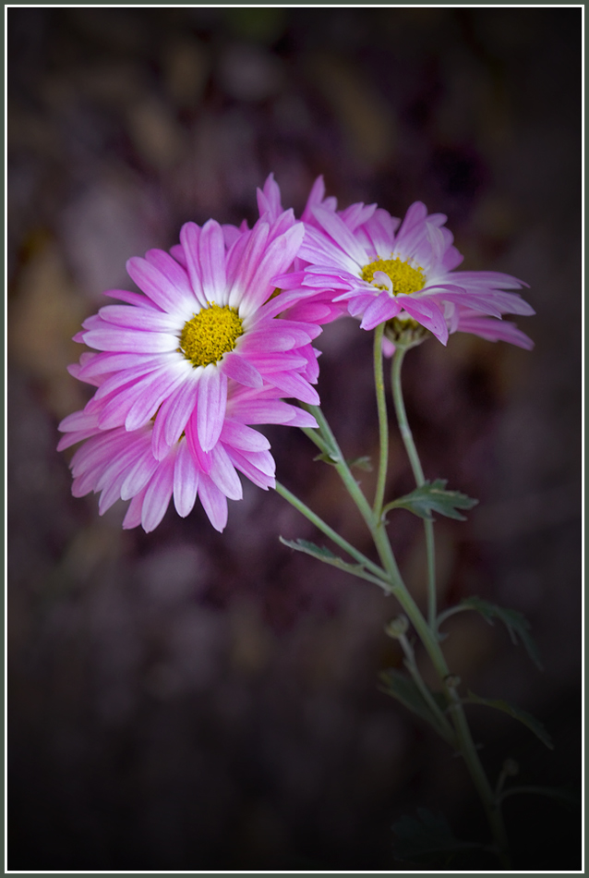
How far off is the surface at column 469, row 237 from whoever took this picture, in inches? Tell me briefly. That's 11.2 inches.
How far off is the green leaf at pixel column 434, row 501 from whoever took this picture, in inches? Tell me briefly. That's 7.7 inches.
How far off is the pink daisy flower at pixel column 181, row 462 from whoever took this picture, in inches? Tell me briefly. That's 6.9 inches.
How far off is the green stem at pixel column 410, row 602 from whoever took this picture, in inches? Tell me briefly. That's 8.3 inches.
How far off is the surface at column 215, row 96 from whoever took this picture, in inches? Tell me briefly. That's 11.1 inches.
